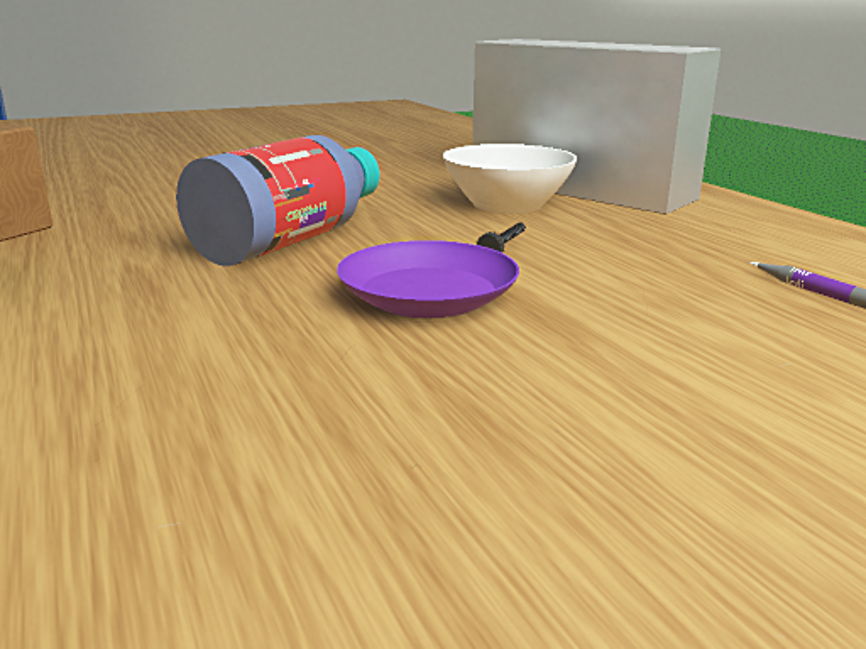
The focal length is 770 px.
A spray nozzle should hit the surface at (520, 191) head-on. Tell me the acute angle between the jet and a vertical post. 56 degrees
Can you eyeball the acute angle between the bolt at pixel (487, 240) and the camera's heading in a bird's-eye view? 28 degrees
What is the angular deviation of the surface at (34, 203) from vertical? 0 degrees
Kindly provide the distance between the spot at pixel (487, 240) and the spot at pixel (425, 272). 1.7 inches
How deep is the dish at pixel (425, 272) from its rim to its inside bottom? 0.4 inches
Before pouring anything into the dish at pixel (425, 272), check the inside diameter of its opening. 3.1 inches
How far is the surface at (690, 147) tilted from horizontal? 90 degrees
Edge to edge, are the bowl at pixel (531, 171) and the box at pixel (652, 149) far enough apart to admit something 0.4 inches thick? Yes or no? No
